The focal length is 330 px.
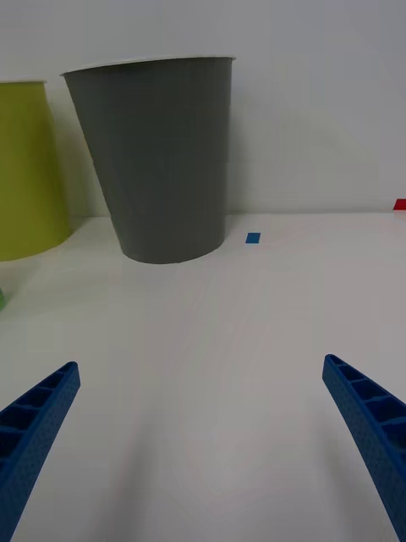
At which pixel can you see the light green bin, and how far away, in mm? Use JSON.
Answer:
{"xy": [29, 170], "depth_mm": 455}

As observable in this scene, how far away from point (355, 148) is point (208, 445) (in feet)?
1.566

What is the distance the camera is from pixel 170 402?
0.246 metres

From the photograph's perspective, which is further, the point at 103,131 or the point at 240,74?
the point at 240,74

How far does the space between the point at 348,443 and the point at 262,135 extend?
445 millimetres

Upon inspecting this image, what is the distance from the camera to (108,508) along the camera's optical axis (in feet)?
0.612

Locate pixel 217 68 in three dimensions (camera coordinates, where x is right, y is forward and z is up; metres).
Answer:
(0.017, 0.348, 0.215)

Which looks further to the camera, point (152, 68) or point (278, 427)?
point (152, 68)

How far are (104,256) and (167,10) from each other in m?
0.352

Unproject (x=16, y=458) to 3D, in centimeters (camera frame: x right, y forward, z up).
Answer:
(-5.7, 10.0, -5.7)

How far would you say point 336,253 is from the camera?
424mm

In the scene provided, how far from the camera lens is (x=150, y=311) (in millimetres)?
350

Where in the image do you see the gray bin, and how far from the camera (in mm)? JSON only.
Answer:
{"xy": [161, 161], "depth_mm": 368}

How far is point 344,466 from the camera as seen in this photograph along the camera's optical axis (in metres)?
0.196

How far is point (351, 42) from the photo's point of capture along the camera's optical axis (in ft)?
1.440

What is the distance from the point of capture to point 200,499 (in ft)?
0.613

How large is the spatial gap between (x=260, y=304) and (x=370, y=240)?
0.696ft

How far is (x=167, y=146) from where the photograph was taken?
1.181ft
